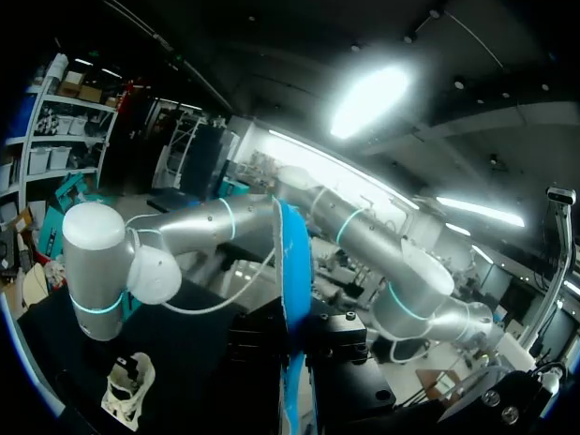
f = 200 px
Looking through the camera, pixel (285, 105) is about 463 centimetres away.
From the lens, pixel (209, 172) is about 174 centimetres away.
Pixel (352, 276) has a depth from the camera of 307 centimetres.
The distance separating pixel (209, 172) and pixel (265, 93) is roughly 378 centimetres.
From the lens, pixel (422, 175) is about 461 centimetres away.
